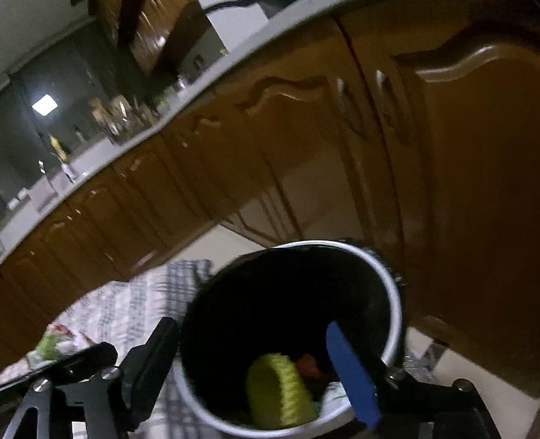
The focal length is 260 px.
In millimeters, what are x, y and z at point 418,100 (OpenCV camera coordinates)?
(202, -166, 283)

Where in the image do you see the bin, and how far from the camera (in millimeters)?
(288, 339), 308 millimeters

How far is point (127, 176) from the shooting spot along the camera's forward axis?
1.348m

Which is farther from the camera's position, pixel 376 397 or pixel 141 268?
pixel 141 268

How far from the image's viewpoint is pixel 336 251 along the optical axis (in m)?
0.255

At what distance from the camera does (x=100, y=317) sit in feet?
1.235

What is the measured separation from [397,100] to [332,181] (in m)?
0.256

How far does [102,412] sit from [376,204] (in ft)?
1.656

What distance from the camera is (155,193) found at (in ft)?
4.781

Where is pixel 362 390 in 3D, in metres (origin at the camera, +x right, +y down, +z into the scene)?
(0.033, 0.056, 0.070)

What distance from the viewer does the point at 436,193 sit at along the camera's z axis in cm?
34.6

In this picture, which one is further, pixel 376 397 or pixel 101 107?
pixel 101 107

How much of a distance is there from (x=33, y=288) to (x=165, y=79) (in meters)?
1.924

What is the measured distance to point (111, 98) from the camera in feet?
5.560

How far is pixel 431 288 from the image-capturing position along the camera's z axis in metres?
0.459

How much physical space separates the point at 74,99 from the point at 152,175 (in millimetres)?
1193

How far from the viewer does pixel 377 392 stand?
62 mm

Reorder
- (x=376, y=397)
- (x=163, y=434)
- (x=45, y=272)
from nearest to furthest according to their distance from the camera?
(x=376, y=397)
(x=163, y=434)
(x=45, y=272)
